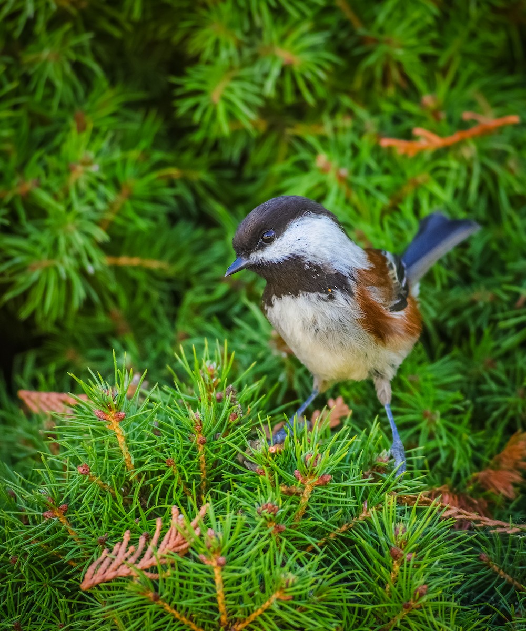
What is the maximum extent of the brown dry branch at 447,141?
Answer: Roughly 4.6 centimetres.
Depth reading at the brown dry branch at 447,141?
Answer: Roughly 26.8 centimetres.
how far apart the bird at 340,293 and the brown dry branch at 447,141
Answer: Roughly 6.5 centimetres.
